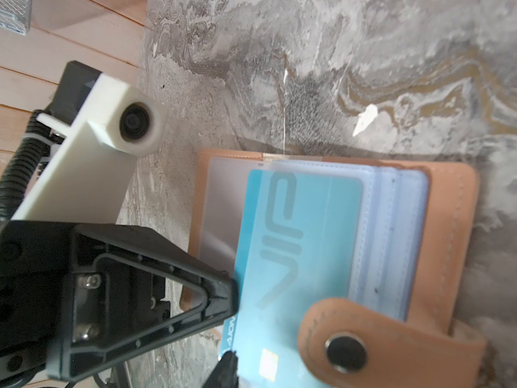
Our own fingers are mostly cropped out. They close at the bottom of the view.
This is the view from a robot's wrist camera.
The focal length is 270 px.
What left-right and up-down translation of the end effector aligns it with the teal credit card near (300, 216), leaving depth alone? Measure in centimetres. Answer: Right by 0.1 centimeters / up by 3.9 centimeters.
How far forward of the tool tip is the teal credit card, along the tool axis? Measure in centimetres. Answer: 3.1 centimeters.
